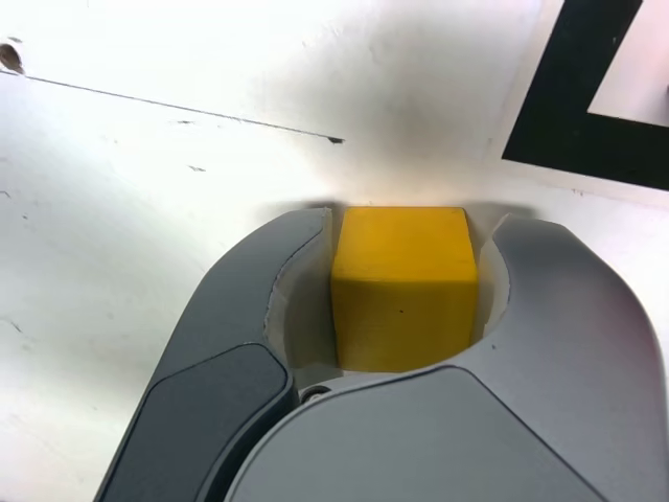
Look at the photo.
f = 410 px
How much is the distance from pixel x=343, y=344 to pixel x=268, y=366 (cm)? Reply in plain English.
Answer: The estimated distance from pixel x=268, y=366 to pixel x=343, y=344 is 5.7 cm.
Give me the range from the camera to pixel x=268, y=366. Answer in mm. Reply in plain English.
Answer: Pixel x=268, y=366 has a depth from the camera of 72 mm.
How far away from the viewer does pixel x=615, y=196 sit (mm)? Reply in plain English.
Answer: Pixel x=615, y=196 is at a depth of 129 mm.
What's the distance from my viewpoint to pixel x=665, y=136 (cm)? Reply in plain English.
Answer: Looking through the camera, pixel x=665, y=136 is about 11.7 cm away.
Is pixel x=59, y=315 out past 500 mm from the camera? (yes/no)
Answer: no
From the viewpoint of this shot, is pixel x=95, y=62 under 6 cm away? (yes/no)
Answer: no
